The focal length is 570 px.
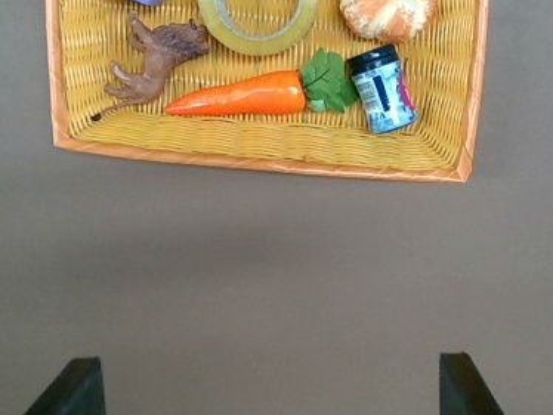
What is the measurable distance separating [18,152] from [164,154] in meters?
0.18

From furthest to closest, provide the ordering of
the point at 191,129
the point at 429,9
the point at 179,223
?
the point at 179,223 > the point at 191,129 > the point at 429,9

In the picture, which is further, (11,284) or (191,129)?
(11,284)

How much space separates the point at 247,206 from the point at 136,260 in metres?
0.14

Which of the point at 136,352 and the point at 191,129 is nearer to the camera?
the point at 191,129

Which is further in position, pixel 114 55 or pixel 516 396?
pixel 516 396

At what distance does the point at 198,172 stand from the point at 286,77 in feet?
0.46

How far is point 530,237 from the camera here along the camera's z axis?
59.6 centimetres

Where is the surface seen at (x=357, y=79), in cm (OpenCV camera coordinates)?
(7.7, -12.3, 53.5)

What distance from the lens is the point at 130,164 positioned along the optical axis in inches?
23.91

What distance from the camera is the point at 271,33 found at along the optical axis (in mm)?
563

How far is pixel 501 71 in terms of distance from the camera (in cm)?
55.7

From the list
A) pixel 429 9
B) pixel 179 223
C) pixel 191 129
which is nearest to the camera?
pixel 429 9

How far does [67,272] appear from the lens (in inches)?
25.20

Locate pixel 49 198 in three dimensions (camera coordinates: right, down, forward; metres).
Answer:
(-0.240, -0.011, 0.623)

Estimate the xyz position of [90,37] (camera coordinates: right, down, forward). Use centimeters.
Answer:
(-17.8, -16.4, 54.8)

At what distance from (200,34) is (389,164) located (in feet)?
0.73

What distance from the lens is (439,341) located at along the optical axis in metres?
0.63

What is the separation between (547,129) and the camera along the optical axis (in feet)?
1.86

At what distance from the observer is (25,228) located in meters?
0.63

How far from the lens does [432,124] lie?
1.842ft

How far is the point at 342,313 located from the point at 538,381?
0.23 m

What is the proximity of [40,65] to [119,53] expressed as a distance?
85 mm
